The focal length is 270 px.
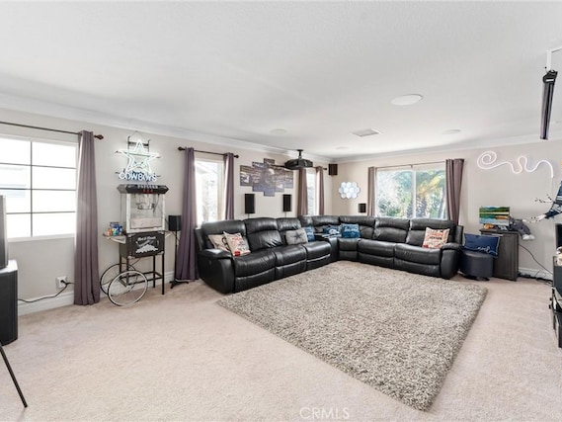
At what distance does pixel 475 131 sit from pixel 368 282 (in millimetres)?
3000

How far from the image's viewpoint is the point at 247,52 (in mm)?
2045

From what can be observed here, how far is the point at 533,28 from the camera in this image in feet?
5.62

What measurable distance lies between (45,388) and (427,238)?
17.6 ft

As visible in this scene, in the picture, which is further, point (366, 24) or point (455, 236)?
point (455, 236)

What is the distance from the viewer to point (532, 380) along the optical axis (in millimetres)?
1904

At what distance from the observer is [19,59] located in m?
2.19

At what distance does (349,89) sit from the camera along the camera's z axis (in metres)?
2.72

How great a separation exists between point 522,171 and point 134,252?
6.36 meters

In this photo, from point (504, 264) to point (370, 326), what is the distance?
326 centimetres

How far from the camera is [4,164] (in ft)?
10.2

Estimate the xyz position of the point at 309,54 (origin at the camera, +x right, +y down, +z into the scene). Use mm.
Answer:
(223, -1206, 2070)

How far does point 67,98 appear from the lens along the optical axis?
3.03 meters

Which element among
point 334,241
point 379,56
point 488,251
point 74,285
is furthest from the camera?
point 334,241

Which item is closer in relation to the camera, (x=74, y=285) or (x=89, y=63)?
(x=89, y=63)

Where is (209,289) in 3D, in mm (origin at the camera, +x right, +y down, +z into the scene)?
(-1049, 1157, 3985)

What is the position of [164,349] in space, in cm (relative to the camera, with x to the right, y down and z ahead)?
(-102, 121, 236)

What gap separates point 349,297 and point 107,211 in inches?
137

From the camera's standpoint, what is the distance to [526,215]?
4624mm

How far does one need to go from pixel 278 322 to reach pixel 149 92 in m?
2.78

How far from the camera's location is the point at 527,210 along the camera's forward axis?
15.1 feet

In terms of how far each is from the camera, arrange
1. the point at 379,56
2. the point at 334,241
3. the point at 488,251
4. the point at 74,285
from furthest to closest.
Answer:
the point at 334,241 > the point at 488,251 > the point at 74,285 > the point at 379,56

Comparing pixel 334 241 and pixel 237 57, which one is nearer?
pixel 237 57
